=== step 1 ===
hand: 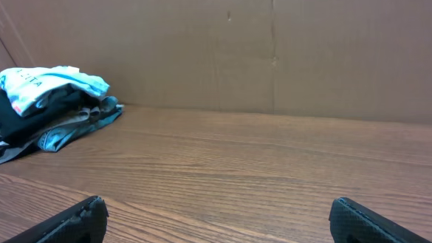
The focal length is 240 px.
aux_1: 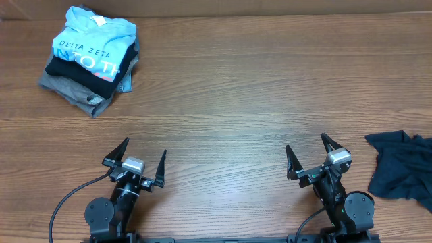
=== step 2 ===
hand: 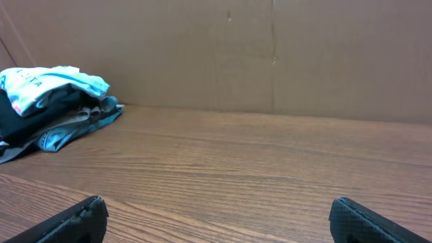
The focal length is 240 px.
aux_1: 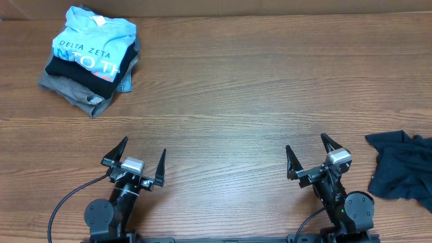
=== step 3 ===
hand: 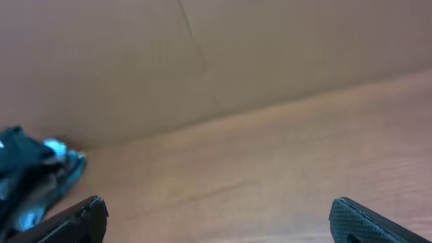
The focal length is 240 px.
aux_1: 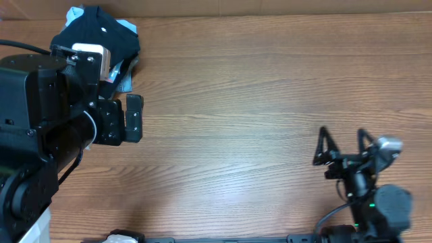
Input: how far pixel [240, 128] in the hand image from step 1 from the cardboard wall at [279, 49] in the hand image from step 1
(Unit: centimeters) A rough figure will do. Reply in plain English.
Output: Just about 21 centimeters.
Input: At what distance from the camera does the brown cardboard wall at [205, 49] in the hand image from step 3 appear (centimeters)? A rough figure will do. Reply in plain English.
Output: About 60 centimeters from the camera.
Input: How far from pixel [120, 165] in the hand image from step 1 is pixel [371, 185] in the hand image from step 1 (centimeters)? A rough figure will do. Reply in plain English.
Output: About 44 centimeters.
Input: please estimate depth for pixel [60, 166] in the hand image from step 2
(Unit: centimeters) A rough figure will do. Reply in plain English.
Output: Pixel [60, 166] in the hand image from step 2 sits about 48 centimeters away.
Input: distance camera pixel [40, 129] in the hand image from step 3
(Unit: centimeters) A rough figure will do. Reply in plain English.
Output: 75 centimeters, roughly.
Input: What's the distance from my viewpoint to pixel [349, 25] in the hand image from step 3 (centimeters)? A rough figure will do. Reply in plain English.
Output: The depth is 56 centimeters.
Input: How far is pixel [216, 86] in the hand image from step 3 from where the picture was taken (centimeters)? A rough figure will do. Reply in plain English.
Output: Pixel [216, 86] in the hand image from step 3 sits about 66 centimeters away.
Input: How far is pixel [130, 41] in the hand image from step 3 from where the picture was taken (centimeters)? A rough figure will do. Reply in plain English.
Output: The camera is 58 centimeters from pixel [130, 41] in the hand image from step 3.
